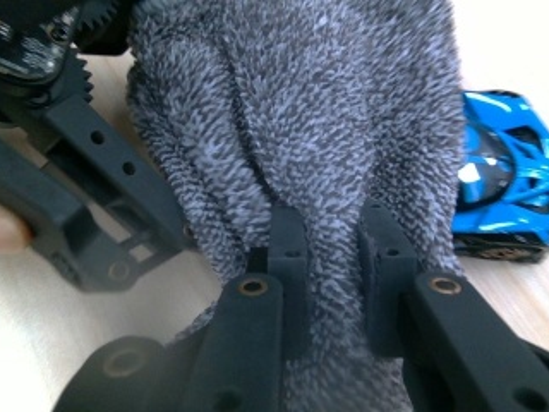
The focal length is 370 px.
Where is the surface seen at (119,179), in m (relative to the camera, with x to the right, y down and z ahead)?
(-0.039, -0.007, 0.095)

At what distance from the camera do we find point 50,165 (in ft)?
0.317

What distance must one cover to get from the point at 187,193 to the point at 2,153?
0.037 metres

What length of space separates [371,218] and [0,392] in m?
0.139

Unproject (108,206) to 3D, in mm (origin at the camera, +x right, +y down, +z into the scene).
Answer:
(-44, 0, 102)

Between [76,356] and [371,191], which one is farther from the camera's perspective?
[76,356]

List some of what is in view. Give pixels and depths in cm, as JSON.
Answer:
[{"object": "blue toy car", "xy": [512, 175], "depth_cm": 13.6}, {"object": "grey cloth", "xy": [299, 110], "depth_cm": 8.9}]

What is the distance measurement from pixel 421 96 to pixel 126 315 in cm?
12.4

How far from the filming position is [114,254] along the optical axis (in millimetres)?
92

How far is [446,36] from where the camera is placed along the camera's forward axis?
0.316 feet

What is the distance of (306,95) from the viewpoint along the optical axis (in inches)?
3.55

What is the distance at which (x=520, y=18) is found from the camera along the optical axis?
189 mm

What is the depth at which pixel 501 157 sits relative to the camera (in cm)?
13.8

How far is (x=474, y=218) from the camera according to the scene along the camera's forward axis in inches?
5.13

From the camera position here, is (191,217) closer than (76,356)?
Yes

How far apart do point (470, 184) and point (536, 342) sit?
6.8cm

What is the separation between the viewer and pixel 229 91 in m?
0.093

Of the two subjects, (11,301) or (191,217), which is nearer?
(191,217)
